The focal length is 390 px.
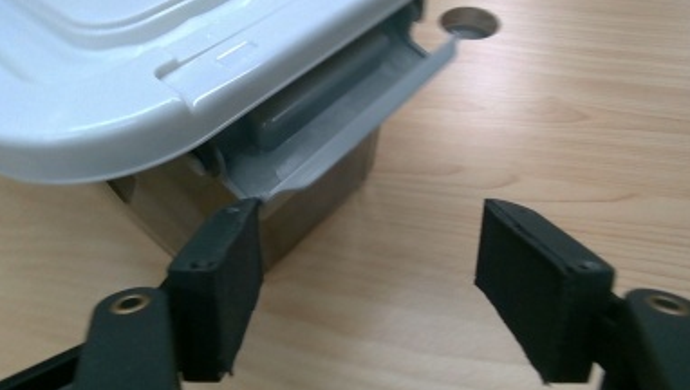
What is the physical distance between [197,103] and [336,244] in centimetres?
12.5

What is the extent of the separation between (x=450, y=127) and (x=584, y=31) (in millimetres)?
161

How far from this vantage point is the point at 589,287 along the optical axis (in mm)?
68

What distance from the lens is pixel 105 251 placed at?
0.214 meters

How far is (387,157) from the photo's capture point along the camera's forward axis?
0.248 m

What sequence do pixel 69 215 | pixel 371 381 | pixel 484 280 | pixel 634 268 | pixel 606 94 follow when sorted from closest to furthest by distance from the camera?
pixel 484 280
pixel 371 381
pixel 634 268
pixel 69 215
pixel 606 94

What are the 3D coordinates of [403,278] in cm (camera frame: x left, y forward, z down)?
(-3.0, 20.0, 4.3)

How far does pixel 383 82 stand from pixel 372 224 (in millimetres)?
83

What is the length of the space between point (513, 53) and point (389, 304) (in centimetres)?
22.7

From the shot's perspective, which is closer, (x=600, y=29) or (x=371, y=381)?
(x=371, y=381)

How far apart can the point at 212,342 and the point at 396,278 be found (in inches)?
5.48

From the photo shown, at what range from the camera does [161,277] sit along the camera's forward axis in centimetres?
20.4

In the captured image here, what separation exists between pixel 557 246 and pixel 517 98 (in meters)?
0.229

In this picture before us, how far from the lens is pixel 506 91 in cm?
28.1

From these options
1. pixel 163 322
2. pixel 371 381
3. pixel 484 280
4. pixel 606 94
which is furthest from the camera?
pixel 606 94

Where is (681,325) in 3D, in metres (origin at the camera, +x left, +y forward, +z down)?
(-0.051, 0.060, 0.020)

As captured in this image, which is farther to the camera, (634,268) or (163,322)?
(634,268)

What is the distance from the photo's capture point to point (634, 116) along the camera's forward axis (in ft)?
0.857

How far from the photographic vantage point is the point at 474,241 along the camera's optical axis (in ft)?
0.694

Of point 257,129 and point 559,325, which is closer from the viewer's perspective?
point 559,325

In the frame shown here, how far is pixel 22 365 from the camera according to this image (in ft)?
0.592

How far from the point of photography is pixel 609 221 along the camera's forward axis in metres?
0.216

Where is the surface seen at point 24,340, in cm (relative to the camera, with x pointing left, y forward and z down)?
(15.7, 18.7, 7.1)
